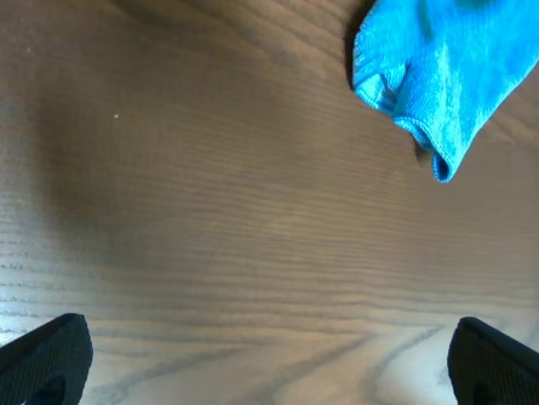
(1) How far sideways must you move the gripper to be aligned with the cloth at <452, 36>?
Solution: 5.9 in right.
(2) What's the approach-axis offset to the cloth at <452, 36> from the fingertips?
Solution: Approximately 10.4 in.
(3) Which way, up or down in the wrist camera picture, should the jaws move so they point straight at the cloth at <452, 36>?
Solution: Up.
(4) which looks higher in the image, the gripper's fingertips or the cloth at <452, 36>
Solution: The cloth at <452, 36>.
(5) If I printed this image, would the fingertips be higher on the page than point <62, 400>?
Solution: Yes.
